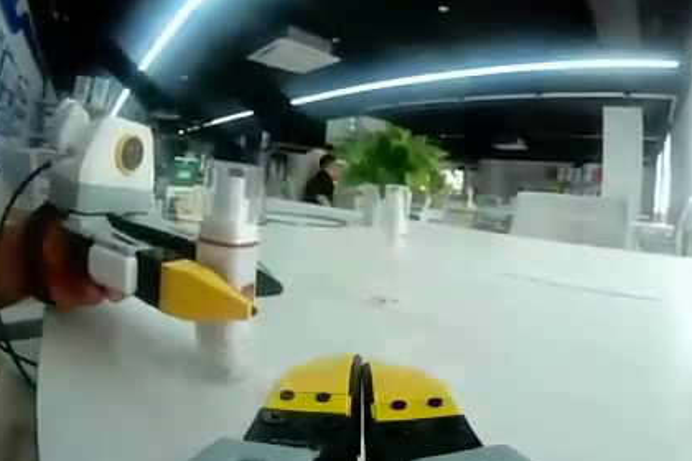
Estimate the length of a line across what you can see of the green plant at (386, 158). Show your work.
Actual size ≈ 30.4 cm
Opposite edges: (339, 157), (443, 160)
Size in the image = √((443 − 339)² + (160 − 157)²) = 104 px
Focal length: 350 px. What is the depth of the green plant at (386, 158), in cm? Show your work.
Depth = focal length × actual size ÷ size in the image = 350 × 30.4 ÷ 104 = 102.3 cm
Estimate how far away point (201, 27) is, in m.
3.474
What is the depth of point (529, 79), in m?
4.231
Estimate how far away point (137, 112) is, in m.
4.743
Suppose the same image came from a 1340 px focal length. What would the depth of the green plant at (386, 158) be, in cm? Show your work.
Depth = focal length × actual size ÷ size in the image = 1340 × 30.4 ÷ 104 = 391.7 cm
